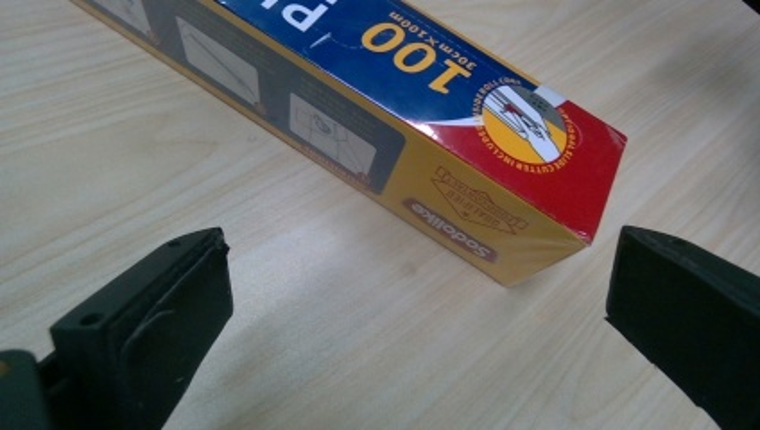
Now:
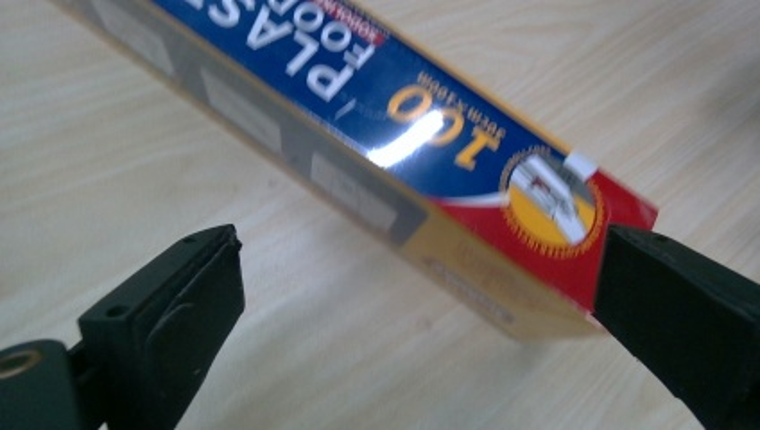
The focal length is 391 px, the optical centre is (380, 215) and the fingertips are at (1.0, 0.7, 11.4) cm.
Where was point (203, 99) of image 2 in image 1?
[180, 60]
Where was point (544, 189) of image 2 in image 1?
[516, 114]
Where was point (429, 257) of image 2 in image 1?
[409, 197]
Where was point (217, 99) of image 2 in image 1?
[194, 55]
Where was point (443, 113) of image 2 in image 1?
[416, 46]
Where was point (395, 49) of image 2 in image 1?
out of view
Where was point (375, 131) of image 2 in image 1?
[351, 59]
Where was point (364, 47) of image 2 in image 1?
out of view
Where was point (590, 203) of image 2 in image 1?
[561, 126]
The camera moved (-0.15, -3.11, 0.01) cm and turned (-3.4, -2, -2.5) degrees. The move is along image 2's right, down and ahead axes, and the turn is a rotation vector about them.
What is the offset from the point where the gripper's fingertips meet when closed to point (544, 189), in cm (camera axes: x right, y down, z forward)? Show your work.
In image 1: (516, 114)
Lens distortion: small
Without the rotation = (516, 114) rotated by (3.4, 2, 2.5) degrees = (539, 94)
Disparity in y = 94 - 189 = -95 px
Pixels from centre = 94 - 215 = -121 px
Depth = (focal length × move down - pixels from centre × move ahead) / disparity = (391 × (-3.11) - (-121) × 0.01) / (-95) = (-1216.01 - (-1.21)) / (-95) = -1214.8 / (-95) = 12.8 cm
Right of the camera = (x - centre x) × depth / focal length = (544 - 380) × 12.8 / 391 = 5.4 cm
Down from the camera = (y - centre y) × depth / focal length = (189 - 215) × 12.8 / 391 = -0.9 cm
Offset = (right, down, depth) - fingertips = (5.4, -0.9, 12.8) - (1.0, 0.7, 11.4) = (4.4, -1.6, 1.4) cm
If I closed now, would that point be between the fingertips? no
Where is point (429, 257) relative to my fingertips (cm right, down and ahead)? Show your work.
In image 1: (409, 197)
Lens distortion: small
Without the rotation = (409, 197) rotated by (3.4, 2, 2.5) degrees = (424, 175)
Disparity in y = 175 - 257 = -82 px
Pixels from centre = 175 - 215 = -40 px
Depth = (focal length × move down - pixels from centre × move ahead) / disparity = (391 × (-3.11) - (-40) × 0.01) / (-82) = (-1216.01 - (-0.4)) / (-82) = -1215.61 / (-82) = 14.8 cm
Right of the camera = (x - centre x) × depth / focal length = (429 - 380) × 14.8 / 391 = 1.9 cm
Down from the camera = (y - centre y) × depth / focal length = (257 - 215) × 14.8 / 391 = 1.6 cm
Offset = (right, down, depth) - fingertips = (1.9, 1.6, 14.8) - (1.0, 0.7, 11.4) = (0.9, 0.9, 3.4) cm
If I closed now, would that point be between the fingertips? no
